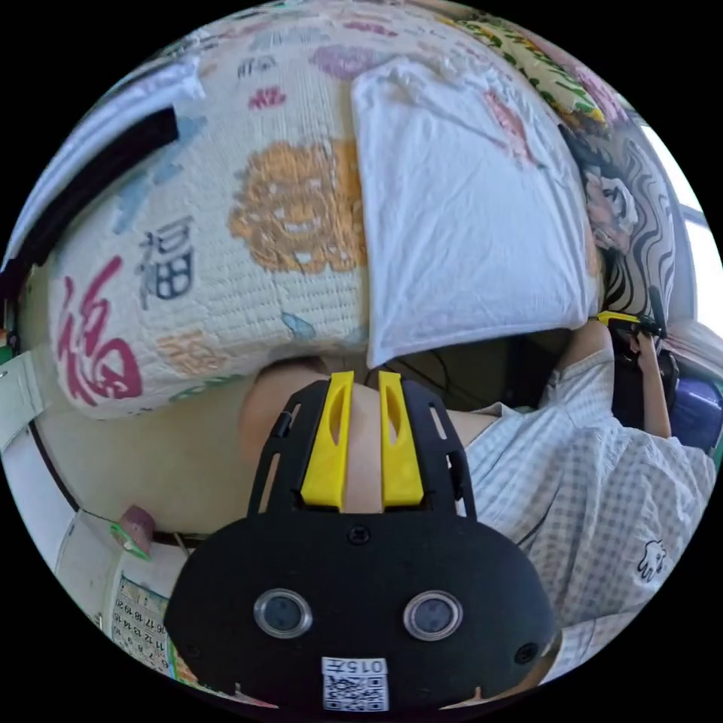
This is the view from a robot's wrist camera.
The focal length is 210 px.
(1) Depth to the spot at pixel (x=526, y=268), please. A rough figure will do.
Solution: 243 millimeters
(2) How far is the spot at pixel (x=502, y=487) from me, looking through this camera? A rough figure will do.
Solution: 173 millimeters
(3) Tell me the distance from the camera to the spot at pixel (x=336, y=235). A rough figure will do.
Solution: 163 millimeters
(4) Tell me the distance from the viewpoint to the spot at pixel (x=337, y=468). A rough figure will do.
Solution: 68 millimeters
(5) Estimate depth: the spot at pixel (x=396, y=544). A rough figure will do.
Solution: 43 millimeters
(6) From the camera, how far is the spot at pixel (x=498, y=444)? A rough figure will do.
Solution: 207 millimeters
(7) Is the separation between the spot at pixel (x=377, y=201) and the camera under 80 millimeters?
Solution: no
